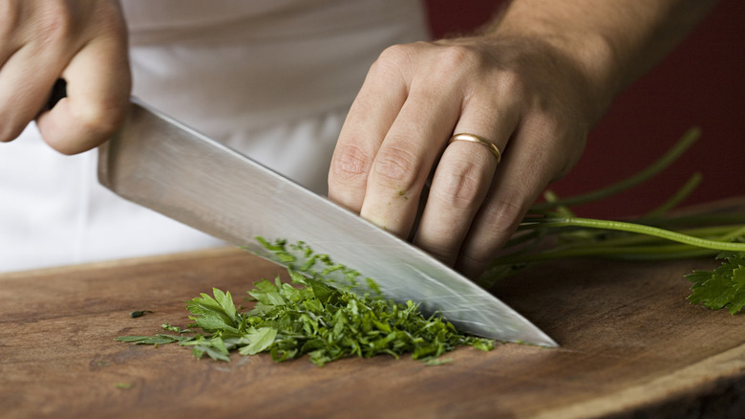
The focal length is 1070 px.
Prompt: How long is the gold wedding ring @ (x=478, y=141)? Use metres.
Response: Roughly 0.02 m.

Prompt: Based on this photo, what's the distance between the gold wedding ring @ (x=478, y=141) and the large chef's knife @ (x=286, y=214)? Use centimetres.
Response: Just about 9 cm.

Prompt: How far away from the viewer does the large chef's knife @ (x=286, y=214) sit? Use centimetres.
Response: About 45 cm.

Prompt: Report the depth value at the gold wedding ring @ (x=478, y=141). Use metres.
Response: It's roughly 0.43 m from the lens.

